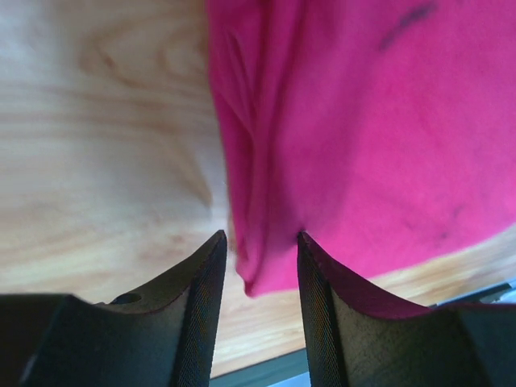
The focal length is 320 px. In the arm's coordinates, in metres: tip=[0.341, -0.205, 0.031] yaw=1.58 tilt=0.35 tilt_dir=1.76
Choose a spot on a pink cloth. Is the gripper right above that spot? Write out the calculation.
Pink cloth: at (366, 112)
Spot straight below the gripper: (261, 239)
Error right in the picture ≈ 0.041 m
Error up in the picture ≈ 0.060 m
Picture right, in the arm's axes = (cos(yaw), sin(yaw)) = (cos(1.58), sin(1.58)) = (-0.009, 1.000)
Picture up, in the arm's axes = (-sin(yaw), cos(yaw)) = (-1.000, -0.009)
Move = error right × picture right + error up × picture up = 0.041 × (-0.009, 1.000) + 0.060 × (-1.000, -0.009) = (-0.060, 0.040) m
Goal = tip + move = (0.341, -0.205) + (-0.060, 0.040) = (0.281, -0.165) m
Length of the move = √((-0.060)² + 0.040²) = 0.072 m
Lined up (within 0.02 m)? 0.072 ≥ 0.02, so no
